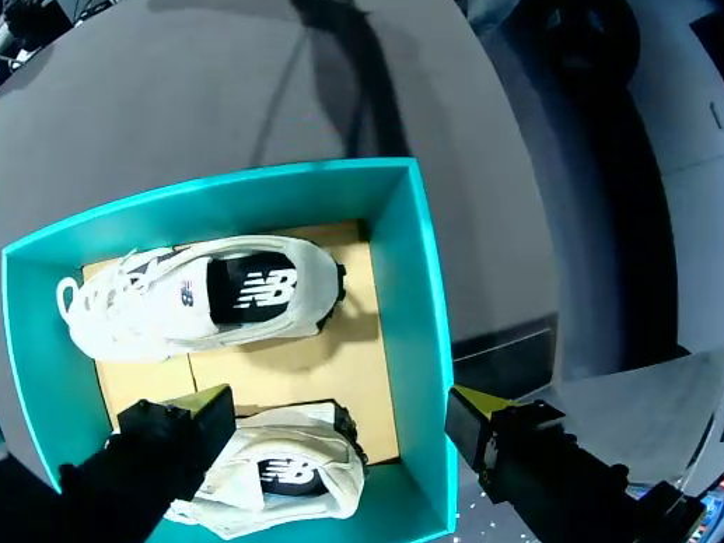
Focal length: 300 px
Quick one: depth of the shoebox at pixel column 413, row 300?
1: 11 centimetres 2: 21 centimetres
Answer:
2
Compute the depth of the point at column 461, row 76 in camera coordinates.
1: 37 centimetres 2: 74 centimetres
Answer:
1
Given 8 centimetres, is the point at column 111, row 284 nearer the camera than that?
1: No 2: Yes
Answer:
1
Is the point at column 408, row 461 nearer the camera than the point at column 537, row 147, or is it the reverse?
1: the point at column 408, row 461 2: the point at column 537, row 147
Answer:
1
